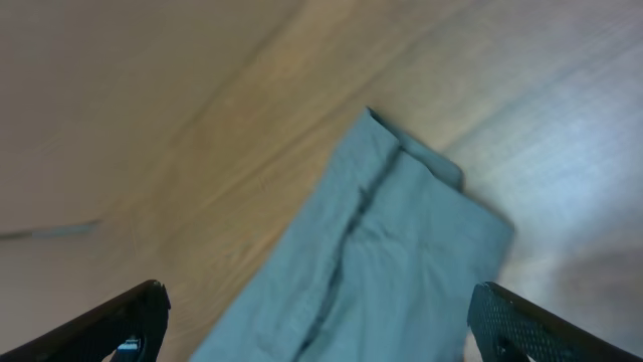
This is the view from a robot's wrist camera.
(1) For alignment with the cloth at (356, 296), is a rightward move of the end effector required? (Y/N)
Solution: Y.
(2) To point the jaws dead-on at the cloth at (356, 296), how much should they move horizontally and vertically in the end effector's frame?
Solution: 34 mm right, then 153 mm down.
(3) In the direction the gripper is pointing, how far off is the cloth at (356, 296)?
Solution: 159 mm.
